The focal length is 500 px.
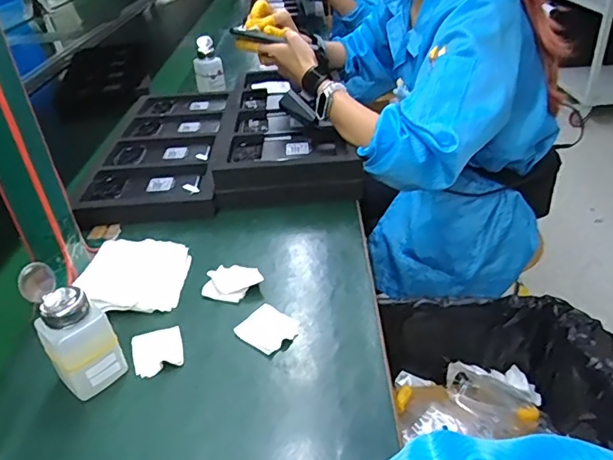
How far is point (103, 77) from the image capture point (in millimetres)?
1239

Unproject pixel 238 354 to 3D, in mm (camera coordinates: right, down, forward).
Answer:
(-69, 128, 515)

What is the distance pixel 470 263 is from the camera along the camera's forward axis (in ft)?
3.008

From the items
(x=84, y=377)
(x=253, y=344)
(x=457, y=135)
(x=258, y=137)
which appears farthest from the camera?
(x=258, y=137)

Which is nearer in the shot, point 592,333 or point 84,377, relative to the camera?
point 84,377

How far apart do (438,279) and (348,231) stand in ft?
1.144

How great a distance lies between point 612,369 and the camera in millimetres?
616

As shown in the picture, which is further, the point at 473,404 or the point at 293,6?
the point at 293,6

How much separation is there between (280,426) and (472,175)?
609mm

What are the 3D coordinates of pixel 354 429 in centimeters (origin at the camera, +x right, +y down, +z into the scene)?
(4.2, 17.5, 44.2)

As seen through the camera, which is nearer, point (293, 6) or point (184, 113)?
point (184, 113)

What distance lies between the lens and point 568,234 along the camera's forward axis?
1639 mm

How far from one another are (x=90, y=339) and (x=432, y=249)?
0.648 meters

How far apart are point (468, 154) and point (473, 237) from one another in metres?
0.276

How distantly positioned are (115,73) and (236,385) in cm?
101.9

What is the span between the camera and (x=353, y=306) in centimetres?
55.2

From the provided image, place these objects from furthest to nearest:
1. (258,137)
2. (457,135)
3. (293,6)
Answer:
(293,6) → (258,137) → (457,135)

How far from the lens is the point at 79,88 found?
1189 mm

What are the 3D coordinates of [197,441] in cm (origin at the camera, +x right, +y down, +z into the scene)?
(-9.6, 18.5, 44.1)

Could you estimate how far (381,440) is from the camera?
0.429 meters

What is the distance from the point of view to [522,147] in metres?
0.840

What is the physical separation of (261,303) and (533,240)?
0.622 metres

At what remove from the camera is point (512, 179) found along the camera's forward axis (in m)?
0.934
